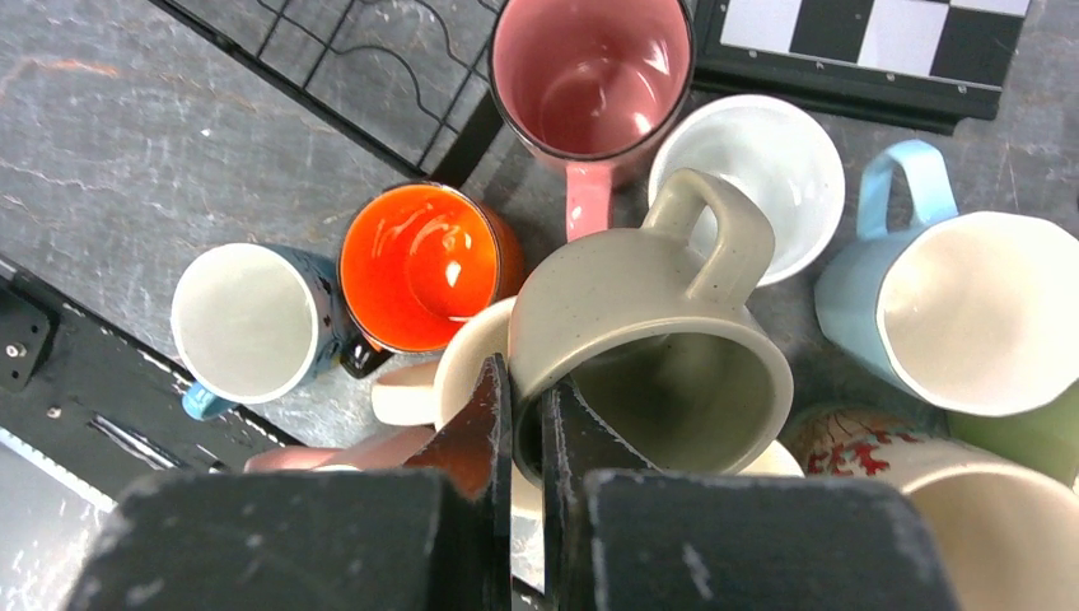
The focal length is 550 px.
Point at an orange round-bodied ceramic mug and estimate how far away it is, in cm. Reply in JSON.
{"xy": [433, 264], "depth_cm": 34.7}
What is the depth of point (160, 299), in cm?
40.0
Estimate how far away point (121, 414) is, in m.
0.409
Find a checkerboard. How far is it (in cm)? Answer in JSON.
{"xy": [901, 56], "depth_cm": 28.2}
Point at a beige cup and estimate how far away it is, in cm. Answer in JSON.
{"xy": [631, 321], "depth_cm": 10.9}
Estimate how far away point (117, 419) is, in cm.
41.0
